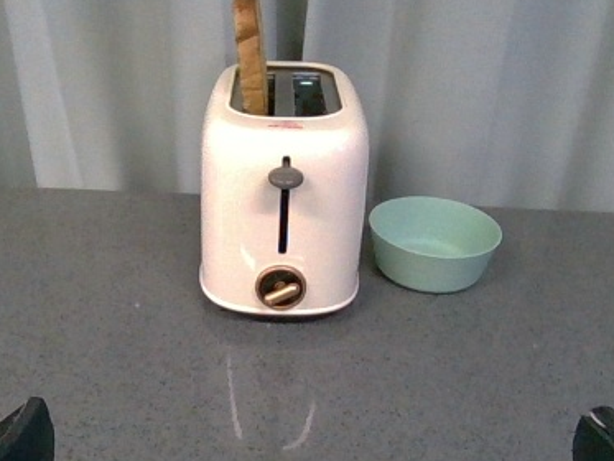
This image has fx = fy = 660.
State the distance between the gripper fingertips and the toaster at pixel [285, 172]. About 360 millimetres straight-line.
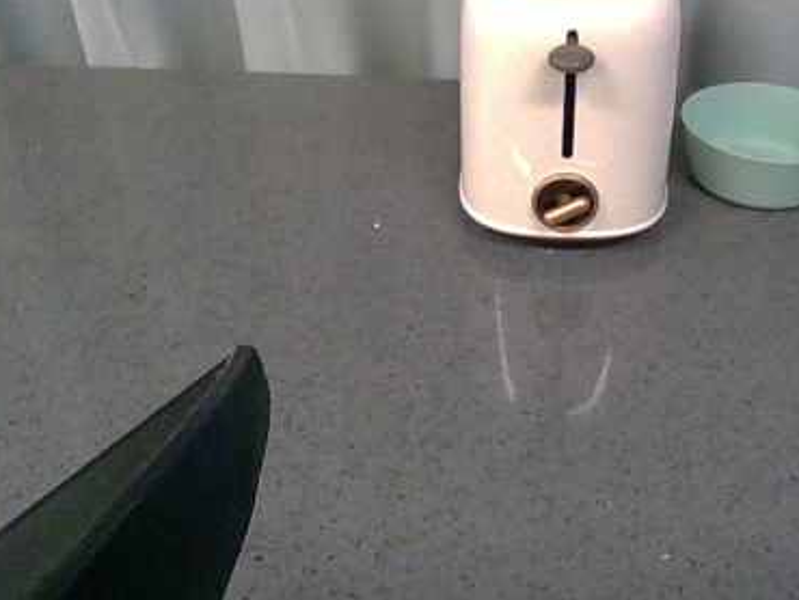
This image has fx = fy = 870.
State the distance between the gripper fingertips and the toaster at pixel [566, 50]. About 358 millimetres straight-line.
